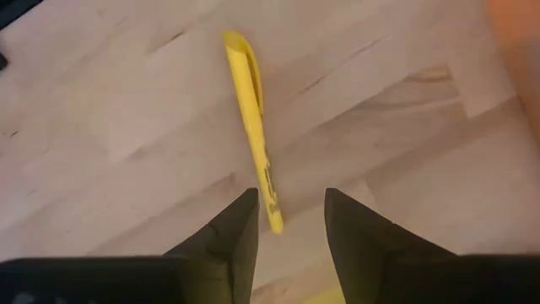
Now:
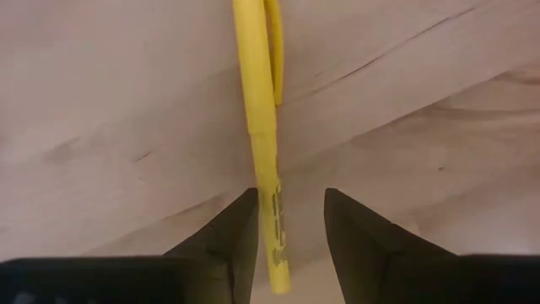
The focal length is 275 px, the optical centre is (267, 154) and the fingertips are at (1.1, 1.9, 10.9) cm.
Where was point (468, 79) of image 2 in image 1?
[385, 83]
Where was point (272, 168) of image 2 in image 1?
[263, 152]
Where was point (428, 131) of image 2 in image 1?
[363, 119]
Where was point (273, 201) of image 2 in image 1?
[265, 174]
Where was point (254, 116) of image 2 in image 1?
[248, 123]
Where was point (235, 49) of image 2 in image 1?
[235, 84]
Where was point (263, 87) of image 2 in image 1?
[251, 106]
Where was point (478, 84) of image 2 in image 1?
[393, 85]
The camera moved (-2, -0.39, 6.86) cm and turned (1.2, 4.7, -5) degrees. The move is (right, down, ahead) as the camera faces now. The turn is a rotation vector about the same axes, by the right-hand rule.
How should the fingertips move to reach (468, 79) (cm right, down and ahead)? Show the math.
In image 1: (385, 83)
Lens distortion: small
Corrected for the turn = (385, 83) rotated by (-1.2, -4.7, 5) degrees = (364, 100)
Parallax in x = 364 - 468 = -104 px
Pixels from centre = 364 - 267 = 97 px
Depth = (focal length * move right - pixels from centre * move ahead) / parallax = (275 * (-2) - 97 * 6.86) / (-104) = (-550 - 665.42) / (-104) = -1215.42 / (-104) = 11.7 cm
Right of the camera = (x - centre x) * depth / focal length = (468 - 267) * 11.7 / 275 = 8.6 cm
Down from the camera = (y - centre y) * depth / focal length = (79 - 154) * 11.7 / 275 = -3.2 cm
Offset = (right, down, depth) - fingertips = (8.6, -3.2, 11.7) - (1.1, 1.9, 10.9) = (7.5, -5.1, 0.8) cm
Between the fingers? no
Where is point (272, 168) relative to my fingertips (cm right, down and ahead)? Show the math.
In image 1: (263, 152)
Lens distortion: small
Corrected for the turn = (263, 152) rotated by (-1.2, -4.7, 5) degrees = (240, 156)
Parallax in x = 240 - 272 = -32 px
Pixels from centre = 240 - 267 = -27 px
Depth = (focal length * move right - pixels from centre * move ahead) / parallax = (275 * (-2) - (-27) * 6.86) / (-32) = (-550 - (-185.22)) / (-32) = -364.78 / (-32) = 11.4 cm
Right of the camera = (x - centre x) * depth / focal length = (272 - 267) * 11.4 / 275 = 0.2 cm
Down from the camera = (y - centre y) * depth / focal length = (168 - 154) * 11.4 / 275 = 0.6 cm
Offset = (right, down, depth) - fingertips = (0.2, 0.6, 11.4) - (1.1, 1.9, 10.9) = (-0.9, -1.3, 0.5) cm
Between the fingers? maybe
